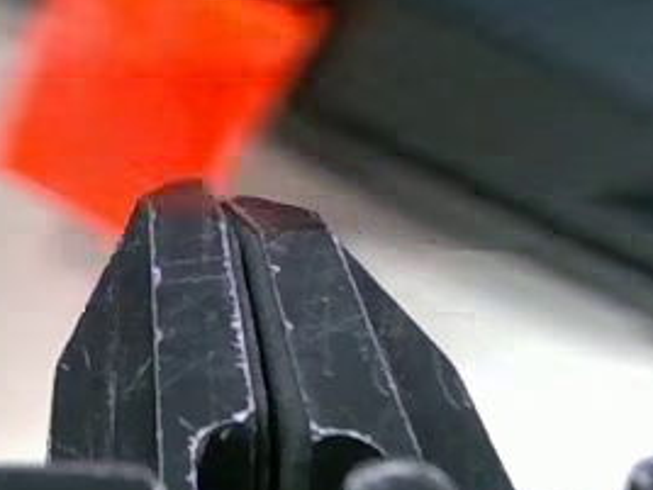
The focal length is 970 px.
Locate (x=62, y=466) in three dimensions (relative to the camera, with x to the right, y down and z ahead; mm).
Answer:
(-15, 13, 53)

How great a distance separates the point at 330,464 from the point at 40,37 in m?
0.06

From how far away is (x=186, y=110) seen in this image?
0.345ft

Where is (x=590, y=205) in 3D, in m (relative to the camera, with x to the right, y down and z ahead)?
(0.030, -0.005, 0.118)

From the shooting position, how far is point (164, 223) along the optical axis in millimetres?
86

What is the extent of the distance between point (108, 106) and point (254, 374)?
0.05 m

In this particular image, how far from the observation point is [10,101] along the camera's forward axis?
0.353 feet

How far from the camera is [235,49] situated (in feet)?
0.33

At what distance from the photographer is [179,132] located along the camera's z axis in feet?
0.35

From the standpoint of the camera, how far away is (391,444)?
6.3 cm

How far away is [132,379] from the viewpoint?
66 mm

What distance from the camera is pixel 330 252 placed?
8.2 centimetres

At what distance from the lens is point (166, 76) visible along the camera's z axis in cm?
10.3

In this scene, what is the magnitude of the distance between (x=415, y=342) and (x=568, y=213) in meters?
0.05

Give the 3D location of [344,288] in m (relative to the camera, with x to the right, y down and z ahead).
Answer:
(0.001, 0.003, 0.077)
